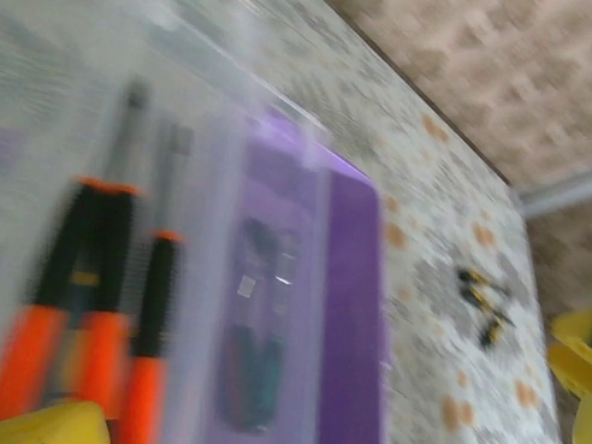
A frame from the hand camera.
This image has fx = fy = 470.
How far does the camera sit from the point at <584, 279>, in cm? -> 80.6 centimetres
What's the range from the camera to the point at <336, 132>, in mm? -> 500 millimetres
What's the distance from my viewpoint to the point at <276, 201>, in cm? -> 38.4 centimetres
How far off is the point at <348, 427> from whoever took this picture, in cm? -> 30.8 centimetres
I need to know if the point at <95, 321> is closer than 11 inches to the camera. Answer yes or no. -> Yes
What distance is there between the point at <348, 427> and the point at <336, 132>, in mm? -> 302 millimetres
